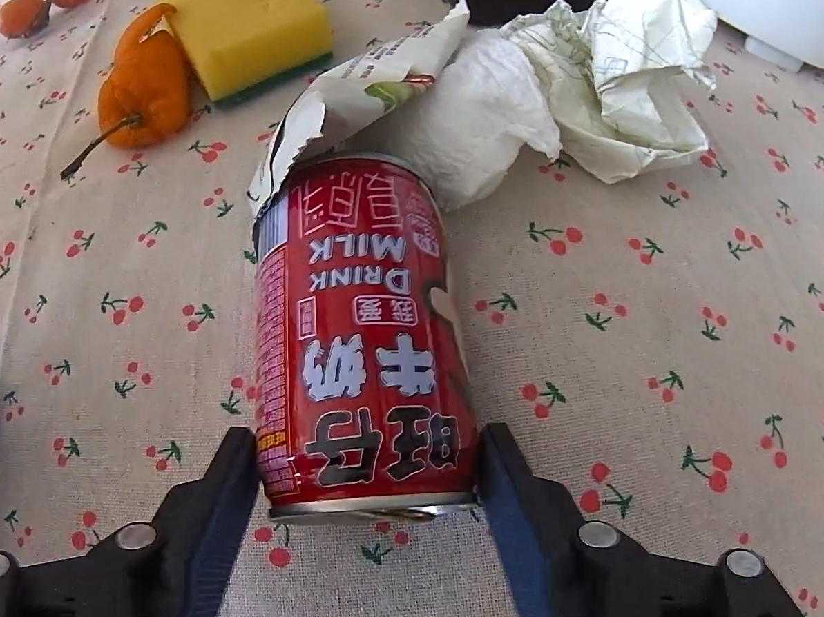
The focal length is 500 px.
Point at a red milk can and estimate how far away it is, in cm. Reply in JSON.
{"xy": [367, 345], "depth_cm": 9.8}
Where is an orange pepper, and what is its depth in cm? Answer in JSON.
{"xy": [143, 90], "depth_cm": 18.2}
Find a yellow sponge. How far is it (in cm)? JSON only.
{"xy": [253, 21], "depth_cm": 18.9}
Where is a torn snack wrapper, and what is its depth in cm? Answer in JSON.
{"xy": [371, 90], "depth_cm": 12.6}
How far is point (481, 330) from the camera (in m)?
0.141
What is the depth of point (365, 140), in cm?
13.8
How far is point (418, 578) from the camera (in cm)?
11.4
